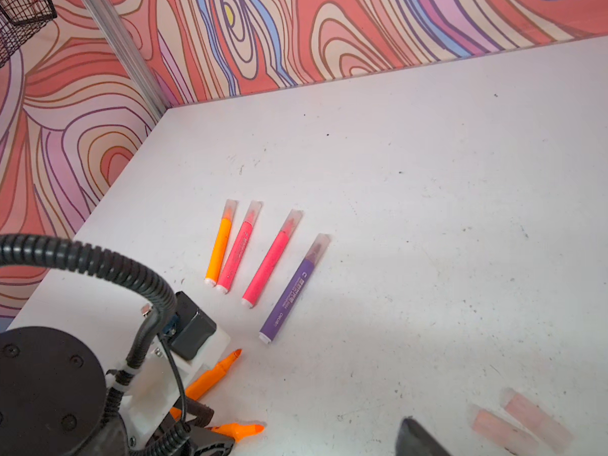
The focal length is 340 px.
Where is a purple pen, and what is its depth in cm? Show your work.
Position in the image: (280, 312)
Endpoints: (263, 341), (326, 234)
Span in pixels = sqrt((326 - 263)^2 + (341 - 234)^2) = 124 px
Real span ≈ 14.3 cm
Distance from the camera = focal length * real span / span in pixels = 340 * 14.3 / 124 = 39.2 cm
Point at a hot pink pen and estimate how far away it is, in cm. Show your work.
Position in the image: (276, 249)
Endpoints: (246, 306), (296, 210)
Span in pixels = sqrt((296 - 246)^2 + (306 - 210)^2) = 108 px
Real span ≈ 13.8 cm
Distance from the camera = focal length * real span / span in pixels = 340 * 13.8 / 108 = 43.4 cm
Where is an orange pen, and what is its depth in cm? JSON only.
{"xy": [229, 203], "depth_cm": 50.4}
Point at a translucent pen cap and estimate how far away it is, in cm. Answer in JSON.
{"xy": [323, 239], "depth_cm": 41.1}
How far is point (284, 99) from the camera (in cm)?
63.6
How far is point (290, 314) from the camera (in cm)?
37.1
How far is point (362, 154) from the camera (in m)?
0.474
